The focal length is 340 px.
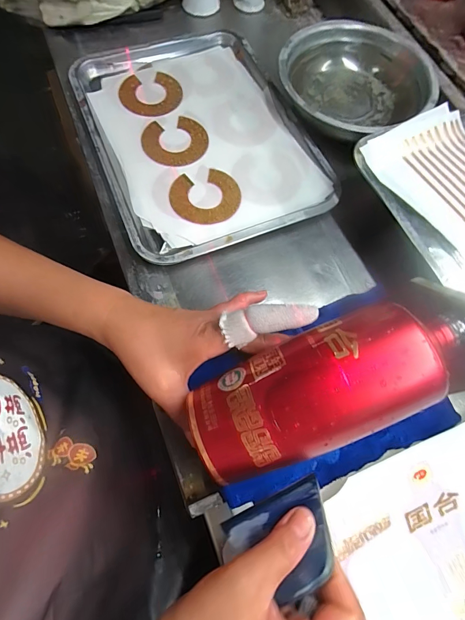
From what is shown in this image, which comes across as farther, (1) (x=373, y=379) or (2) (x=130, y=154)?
(2) (x=130, y=154)

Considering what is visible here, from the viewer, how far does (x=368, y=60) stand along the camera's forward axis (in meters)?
0.47

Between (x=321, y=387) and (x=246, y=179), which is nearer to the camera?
(x=321, y=387)

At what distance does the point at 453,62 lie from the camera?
481mm

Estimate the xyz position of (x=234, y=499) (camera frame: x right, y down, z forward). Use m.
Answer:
(0.002, 0.147, 0.261)

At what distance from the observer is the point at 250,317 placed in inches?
9.67

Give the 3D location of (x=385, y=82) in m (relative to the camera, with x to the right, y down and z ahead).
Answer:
(0.215, -0.320, 0.472)

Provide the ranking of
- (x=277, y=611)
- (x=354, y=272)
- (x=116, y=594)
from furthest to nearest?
1. (x=354, y=272)
2. (x=116, y=594)
3. (x=277, y=611)

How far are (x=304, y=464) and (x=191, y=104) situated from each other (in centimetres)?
45.8

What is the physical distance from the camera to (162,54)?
1.600 ft

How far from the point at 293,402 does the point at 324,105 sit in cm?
42.8

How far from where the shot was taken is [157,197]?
396 mm

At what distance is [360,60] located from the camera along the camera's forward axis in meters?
0.48

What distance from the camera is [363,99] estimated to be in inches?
18.33

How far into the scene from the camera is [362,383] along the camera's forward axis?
212mm

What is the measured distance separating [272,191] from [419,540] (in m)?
0.38

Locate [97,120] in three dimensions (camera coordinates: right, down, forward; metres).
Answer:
(-0.171, -0.239, 0.425)

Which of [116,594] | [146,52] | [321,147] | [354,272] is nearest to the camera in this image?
[116,594]

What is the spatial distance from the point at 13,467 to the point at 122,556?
4.65 inches

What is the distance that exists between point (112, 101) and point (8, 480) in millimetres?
461

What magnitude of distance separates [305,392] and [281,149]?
0.34 meters

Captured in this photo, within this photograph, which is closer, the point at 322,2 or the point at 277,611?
the point at 277,611

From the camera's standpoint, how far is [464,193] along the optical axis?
37.7 centimetres
